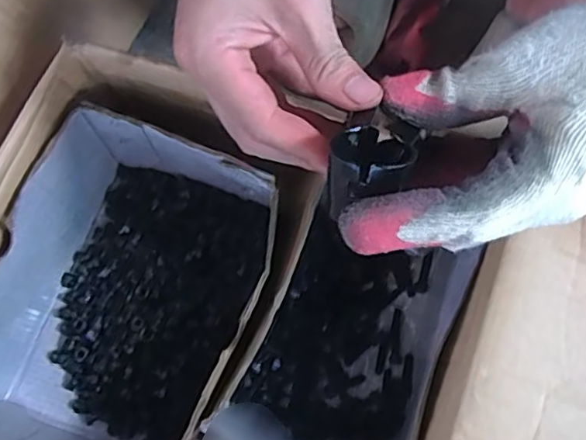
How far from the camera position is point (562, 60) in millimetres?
239

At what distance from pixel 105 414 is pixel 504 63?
0.35 metres

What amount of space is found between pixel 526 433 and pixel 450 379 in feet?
0.16

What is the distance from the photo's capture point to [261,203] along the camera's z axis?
0.44 metres

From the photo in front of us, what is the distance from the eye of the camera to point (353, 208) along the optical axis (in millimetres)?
240

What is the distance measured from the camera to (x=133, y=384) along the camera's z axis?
432 mm

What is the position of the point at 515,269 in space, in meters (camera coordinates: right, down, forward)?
(0.125, 0.028, 0.335)

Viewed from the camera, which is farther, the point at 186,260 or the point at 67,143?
the point at 186,260

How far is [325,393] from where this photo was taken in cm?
43.9

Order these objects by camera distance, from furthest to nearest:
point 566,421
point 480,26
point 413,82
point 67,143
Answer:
point 480,26 > point 67,143 > point 566,421 > point 413,82

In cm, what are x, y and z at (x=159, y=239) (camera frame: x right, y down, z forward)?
(-9.9, 1.5, 46.1)

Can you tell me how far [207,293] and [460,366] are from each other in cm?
18.8

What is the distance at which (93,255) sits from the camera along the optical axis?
465mm

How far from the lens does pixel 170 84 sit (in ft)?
1.31

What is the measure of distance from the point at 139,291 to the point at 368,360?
0.18 meters

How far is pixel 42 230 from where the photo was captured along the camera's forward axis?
16.11 inches

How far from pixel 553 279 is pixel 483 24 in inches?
11.69

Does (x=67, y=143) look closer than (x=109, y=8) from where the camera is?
Yes

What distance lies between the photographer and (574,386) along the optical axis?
1.059 ft

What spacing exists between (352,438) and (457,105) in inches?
10.51

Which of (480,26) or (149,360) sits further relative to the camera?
(480,26)

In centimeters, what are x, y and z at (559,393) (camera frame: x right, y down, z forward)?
(14.5, 9.5, 32.1)

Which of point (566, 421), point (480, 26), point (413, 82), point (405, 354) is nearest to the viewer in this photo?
point (413, 82)
